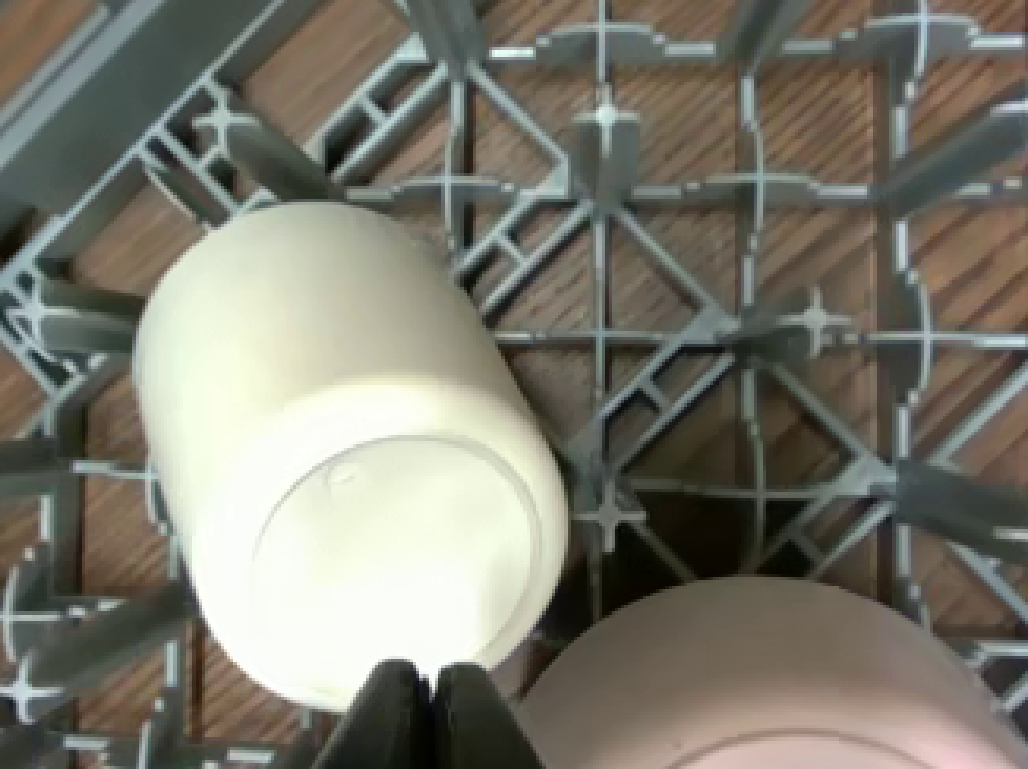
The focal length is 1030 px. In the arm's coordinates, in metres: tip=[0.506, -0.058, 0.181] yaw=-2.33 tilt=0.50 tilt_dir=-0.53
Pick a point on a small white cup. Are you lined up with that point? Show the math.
Small white cup: at (354, 461)
Where the gripper would land: (466, 614)
Offset right in the picture: about -0.014 m
Offset up in the picture: about 0.022 m
Picture right, in the arm's axes = (cos(yaw), sin(yaw)) = (cos(-2.33), sin(-2.33)) = (-0.688, -0.725)
Picture up, in the arm's axes = (-sin(yaw), cos(yaw)) = (0.725, -0.688)
Move = offset right * picture right + offset up * picture up = -0.014 * (-0.688, -0.725) + 0.022 * (0.725, -0.688) = (0.026, -0.005) m
New position = tip + move = (0.506, -0.058) + (0.026, -0.005) = (0.532, -0.063) m
Length of the move = sqrt(0.026^2 + (-0.005)^2) = 0.026 m
Lined up (within 0.02 m)? 0.026 >= 0.02, so no
